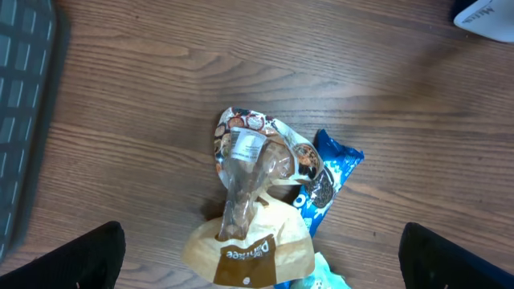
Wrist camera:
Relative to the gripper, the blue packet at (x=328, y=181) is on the right.
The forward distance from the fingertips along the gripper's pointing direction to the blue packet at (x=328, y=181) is 7.0 inches.
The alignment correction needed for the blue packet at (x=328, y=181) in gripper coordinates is 3.2 inches right and 3.7 inches down.
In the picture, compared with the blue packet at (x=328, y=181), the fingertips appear lower.
